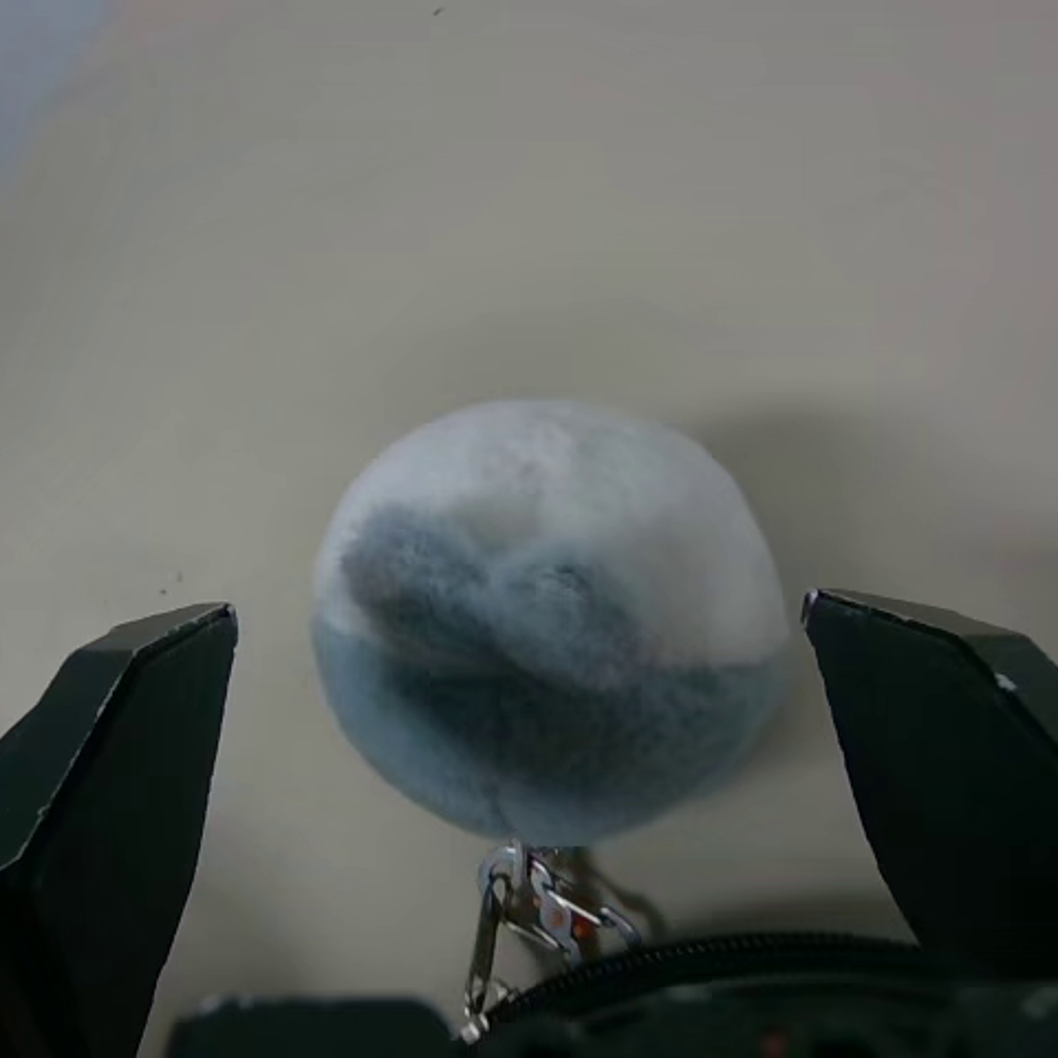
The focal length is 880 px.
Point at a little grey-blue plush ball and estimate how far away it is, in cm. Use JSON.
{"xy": [543, 618], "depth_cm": 10.2}
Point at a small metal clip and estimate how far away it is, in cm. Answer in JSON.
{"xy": [525, 909], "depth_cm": 14.4}
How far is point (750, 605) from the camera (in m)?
0.111
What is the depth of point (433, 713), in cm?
11.1
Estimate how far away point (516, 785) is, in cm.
10.9
